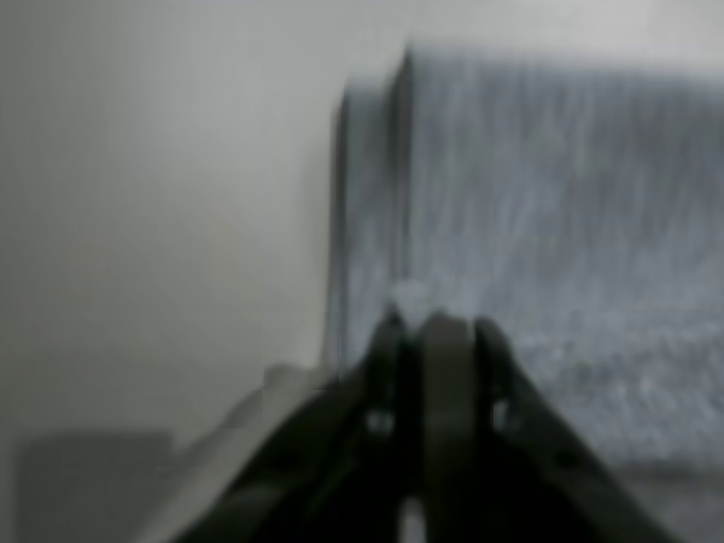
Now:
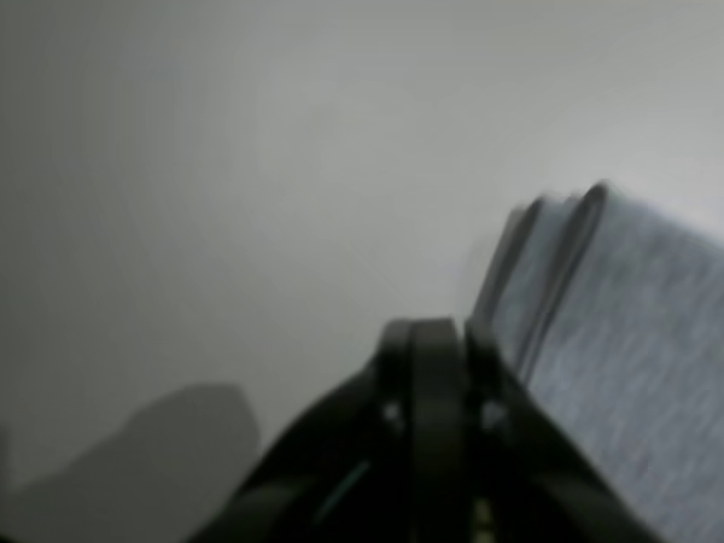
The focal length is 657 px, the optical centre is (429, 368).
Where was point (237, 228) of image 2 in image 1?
[60, 245]
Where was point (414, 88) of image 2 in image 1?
[175, 17]
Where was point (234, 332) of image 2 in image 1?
[101, 351]
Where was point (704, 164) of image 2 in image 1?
out of view
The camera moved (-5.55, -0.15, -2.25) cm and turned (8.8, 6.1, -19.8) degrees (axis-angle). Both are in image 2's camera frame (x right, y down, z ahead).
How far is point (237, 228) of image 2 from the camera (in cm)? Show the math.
In image 1: (60, 245)
Lens distortion: small
Without the rotation = (60, 245) rotated by (-8.8, -6.1, 19.8) degrees = (27, 208)
Disparity in x = 27 − 237 = -210 px
Pixels from centre = 27 − 429 = -402 px
Depth = (focal length × move right − pixels from centre × move ahead) ÷ disparity = (657 × (-5.55) − (-402) × (-2.25)) ÷ (-210) = (-3646.35 − 904.5) ÷ (-210) = -4550.85 ÷ (-210) = 21.7 cm
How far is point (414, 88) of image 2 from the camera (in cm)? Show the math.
In image 1: (175, 17)
Lens distortion: small
Without the rotation = (175, 17) rotated by (-8.8, -6.1, 19.8) degrees = (230, 54)
Disparity in x = 230 − 414 = -184 px
Pixels from centre = 230 − 429 = -199 px
Depth = (focal length × move right − pixels from centre × move ahead) ÷ disparity = (657 × (-5.55) − (-199) × (-2.25)) ÷ (-184) = (-3646.35 − 447.75) ÷ (-184) = -4094.1 ÷ (-184) = 22.3 cm
